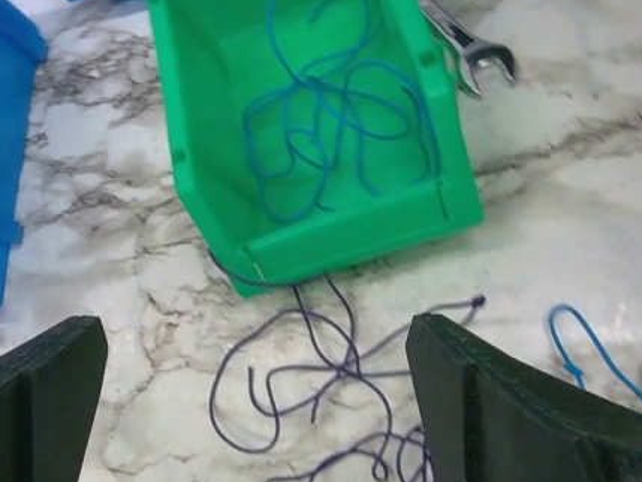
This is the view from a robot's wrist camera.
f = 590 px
### Gripper needs clearance from the wrench at column 476, row 54. Right or left?
left

### Determine whether a 50 centimeters forward translation of the gripper leaves the fingertips short of the point level with the wrench at column 476, row 54.
no

